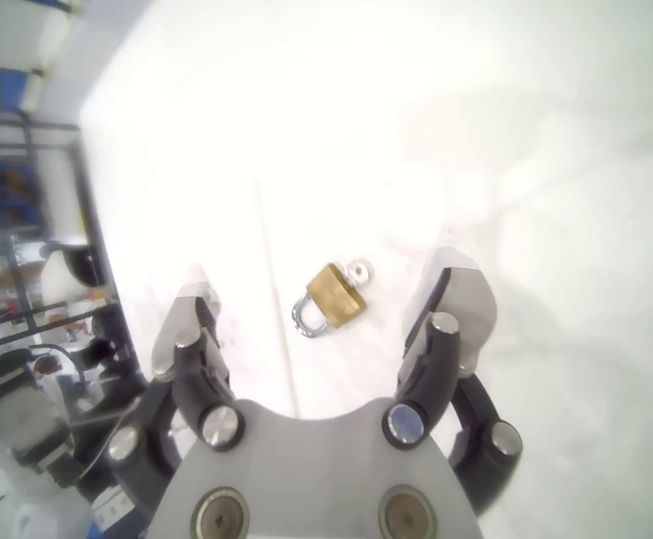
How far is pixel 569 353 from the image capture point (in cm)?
12.7

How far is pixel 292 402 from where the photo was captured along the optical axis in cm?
26.6

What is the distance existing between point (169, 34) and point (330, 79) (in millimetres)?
229

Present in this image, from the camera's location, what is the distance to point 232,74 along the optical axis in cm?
21.3

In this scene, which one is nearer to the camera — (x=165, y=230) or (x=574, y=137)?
(x=574, y=137)

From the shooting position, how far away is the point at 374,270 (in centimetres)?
18.1

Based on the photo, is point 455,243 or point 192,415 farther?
point 455,243

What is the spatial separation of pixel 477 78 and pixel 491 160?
1.71 inches

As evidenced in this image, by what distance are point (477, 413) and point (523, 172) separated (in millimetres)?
118

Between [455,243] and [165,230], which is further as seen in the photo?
[165,230]

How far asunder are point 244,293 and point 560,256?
0.853ft

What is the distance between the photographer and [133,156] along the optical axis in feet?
1.128

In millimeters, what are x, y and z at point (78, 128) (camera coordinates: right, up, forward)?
(-496, 266, 455)

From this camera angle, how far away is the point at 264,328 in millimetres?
263

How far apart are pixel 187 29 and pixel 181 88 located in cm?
5.6

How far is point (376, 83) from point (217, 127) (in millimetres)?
164

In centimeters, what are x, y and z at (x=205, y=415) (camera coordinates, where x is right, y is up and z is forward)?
(-3.1, -4.1, 6.2)

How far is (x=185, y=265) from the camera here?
1.062ft

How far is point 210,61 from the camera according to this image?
0.223 m

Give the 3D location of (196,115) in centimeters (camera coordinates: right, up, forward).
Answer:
(-13.5, 15.3, 25.1)

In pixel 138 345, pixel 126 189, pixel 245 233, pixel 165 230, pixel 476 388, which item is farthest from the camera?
pixel 138 345

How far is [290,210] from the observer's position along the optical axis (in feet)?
0.692

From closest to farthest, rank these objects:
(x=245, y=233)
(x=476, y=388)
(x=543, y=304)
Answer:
(x=476, y=388), (x=543, y=304), (x=245, y=233)
